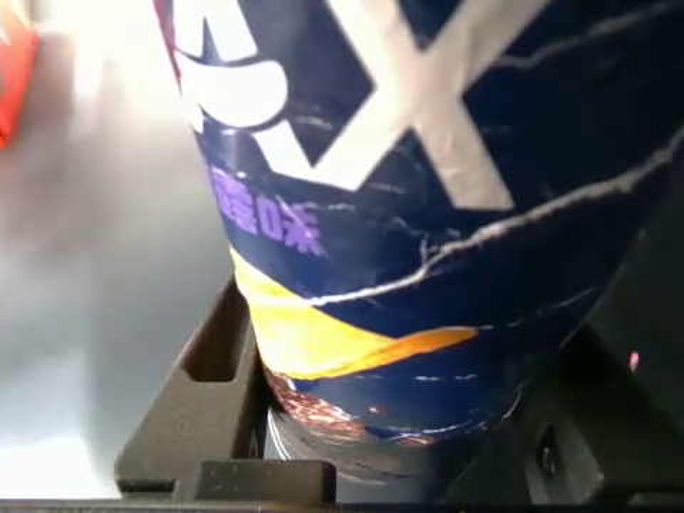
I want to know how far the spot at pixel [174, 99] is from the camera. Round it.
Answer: 12 in.
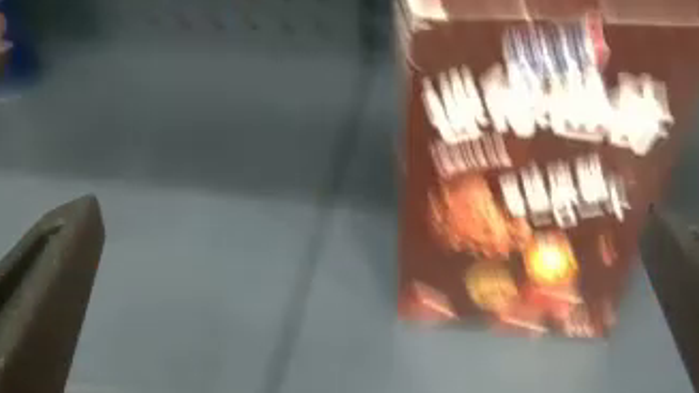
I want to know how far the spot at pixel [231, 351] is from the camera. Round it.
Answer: 11 in.
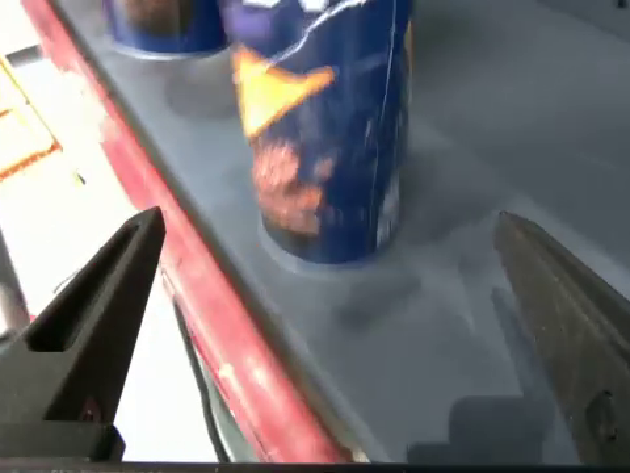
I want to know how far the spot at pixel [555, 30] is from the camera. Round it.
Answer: 12 in.
